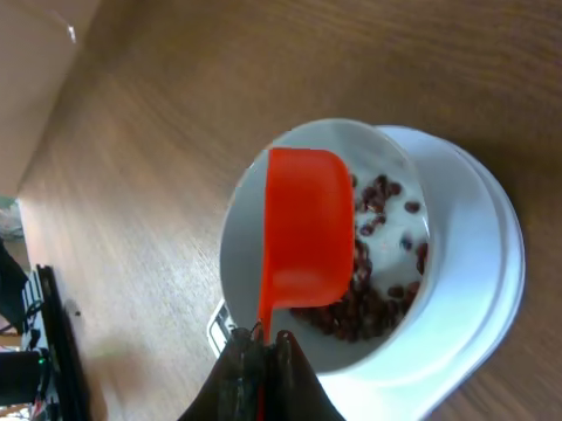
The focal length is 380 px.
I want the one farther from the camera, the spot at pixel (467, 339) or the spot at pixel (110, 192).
spot at pixel (110, 192)
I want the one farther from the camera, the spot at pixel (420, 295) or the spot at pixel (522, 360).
spot at pixel (522, 360)
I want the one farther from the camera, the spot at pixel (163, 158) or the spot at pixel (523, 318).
spot at pixel (163, 158)
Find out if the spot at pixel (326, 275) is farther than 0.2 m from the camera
no
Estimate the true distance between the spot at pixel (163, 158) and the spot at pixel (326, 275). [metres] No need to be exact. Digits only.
0.40
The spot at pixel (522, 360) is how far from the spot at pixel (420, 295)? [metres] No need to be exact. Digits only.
0.09
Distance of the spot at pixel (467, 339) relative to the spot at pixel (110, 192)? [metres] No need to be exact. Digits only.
0.49
